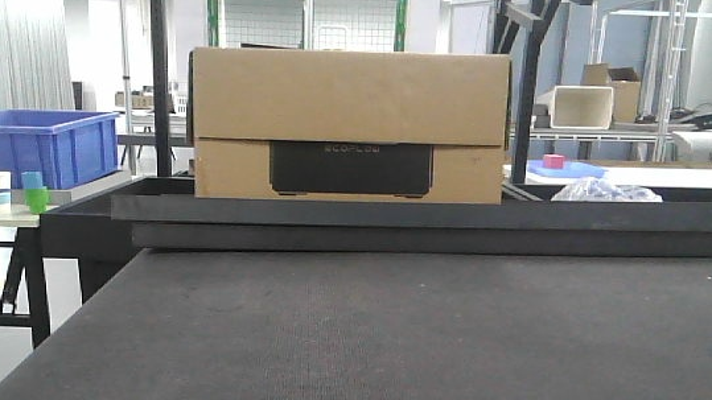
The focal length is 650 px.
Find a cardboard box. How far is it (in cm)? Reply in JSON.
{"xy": [350, 124], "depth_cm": 93.8}
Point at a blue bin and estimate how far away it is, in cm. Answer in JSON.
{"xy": [13, 143], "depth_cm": 143.3}
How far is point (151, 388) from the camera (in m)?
0.532
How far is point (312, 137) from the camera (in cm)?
94.0
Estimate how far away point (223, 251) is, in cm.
96.4
